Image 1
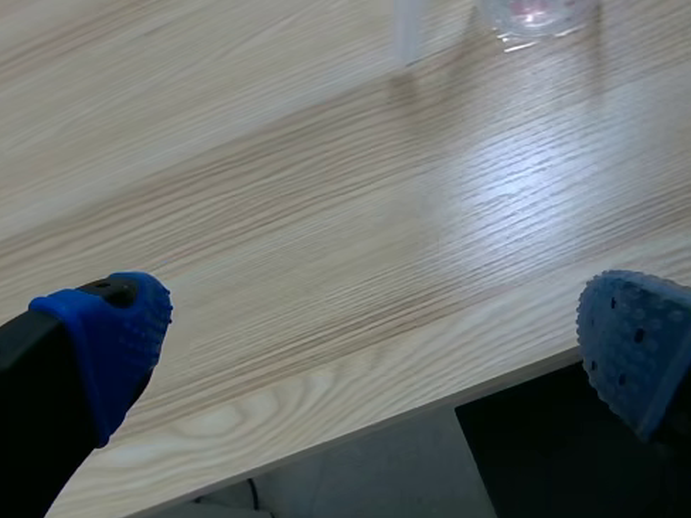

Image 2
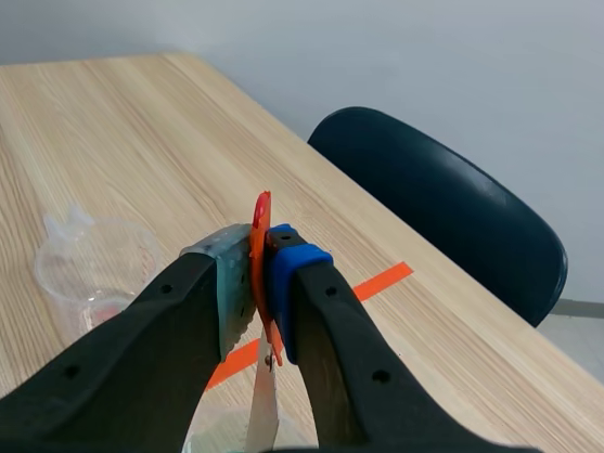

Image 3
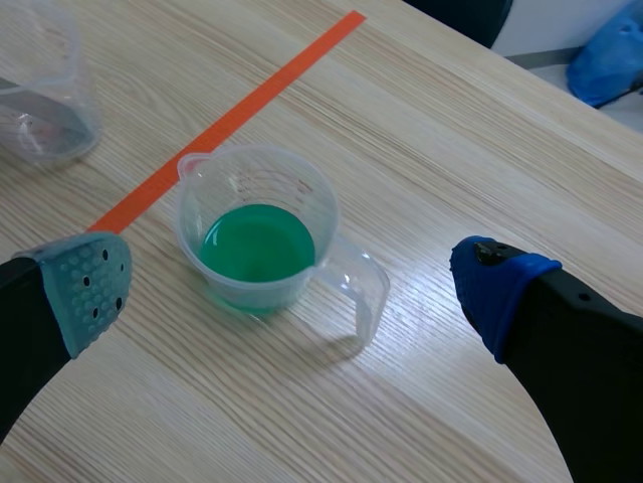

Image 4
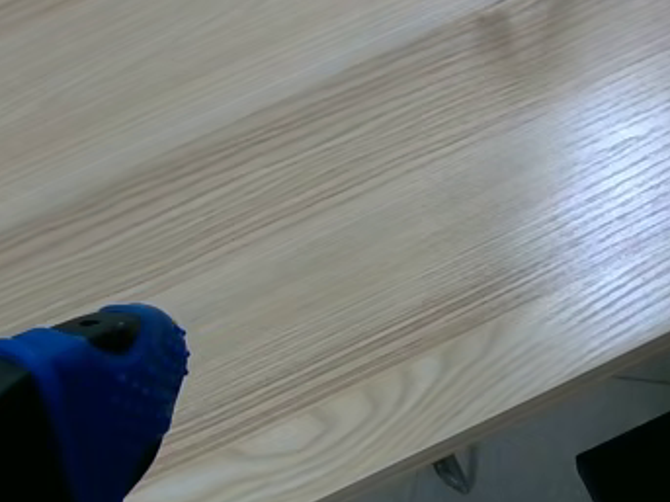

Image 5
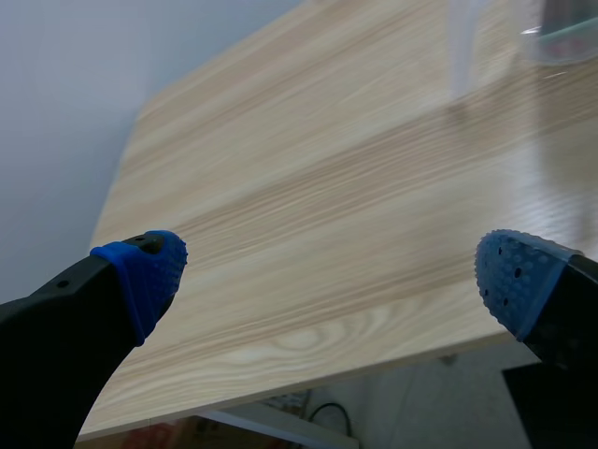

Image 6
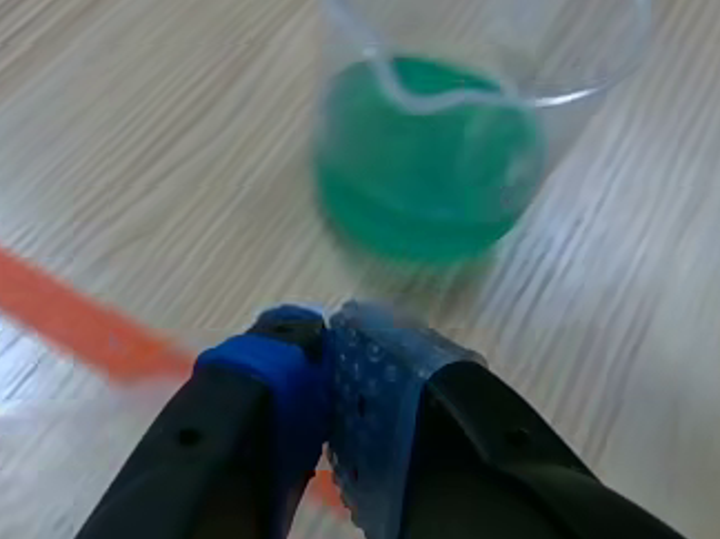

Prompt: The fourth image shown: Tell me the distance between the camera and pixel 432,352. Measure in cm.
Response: 30.2 centimeters.

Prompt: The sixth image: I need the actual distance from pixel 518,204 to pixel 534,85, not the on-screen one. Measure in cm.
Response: 5.1 centimeters.

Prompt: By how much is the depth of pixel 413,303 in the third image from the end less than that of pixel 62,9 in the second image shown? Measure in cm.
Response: 49.8 centimeters.

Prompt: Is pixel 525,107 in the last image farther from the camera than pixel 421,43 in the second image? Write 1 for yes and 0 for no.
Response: 0

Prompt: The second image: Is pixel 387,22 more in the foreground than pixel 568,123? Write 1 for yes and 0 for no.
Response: 1

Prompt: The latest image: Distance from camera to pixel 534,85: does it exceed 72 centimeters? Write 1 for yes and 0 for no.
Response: 0

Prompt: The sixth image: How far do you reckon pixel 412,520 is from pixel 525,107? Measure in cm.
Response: 15.2 centimeters.

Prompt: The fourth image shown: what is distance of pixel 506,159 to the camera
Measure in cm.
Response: 34.2 centimeters.

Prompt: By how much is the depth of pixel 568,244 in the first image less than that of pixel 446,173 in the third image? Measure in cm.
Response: 8.7 centimeters.

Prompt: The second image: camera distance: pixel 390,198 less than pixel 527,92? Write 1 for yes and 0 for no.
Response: 1

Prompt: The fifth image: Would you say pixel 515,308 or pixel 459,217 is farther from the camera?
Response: Pixel 459,217.

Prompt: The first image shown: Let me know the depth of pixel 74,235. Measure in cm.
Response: 36.0 centimeters.

